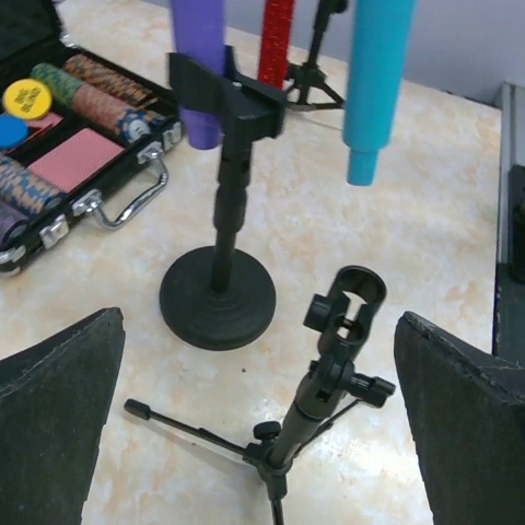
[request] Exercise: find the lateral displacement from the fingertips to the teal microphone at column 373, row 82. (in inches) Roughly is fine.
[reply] From here, 3 in to the right.
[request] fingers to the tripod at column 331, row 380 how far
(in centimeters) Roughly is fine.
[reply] 8 cm away.
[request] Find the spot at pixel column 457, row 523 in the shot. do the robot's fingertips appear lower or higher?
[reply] In the shot, the robot's fingertips appear higher than the spot at pixel column 457, row 523.
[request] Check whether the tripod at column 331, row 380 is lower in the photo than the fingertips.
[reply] Yes.
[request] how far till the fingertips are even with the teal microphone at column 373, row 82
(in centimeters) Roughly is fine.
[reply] Approximately 18 cm.
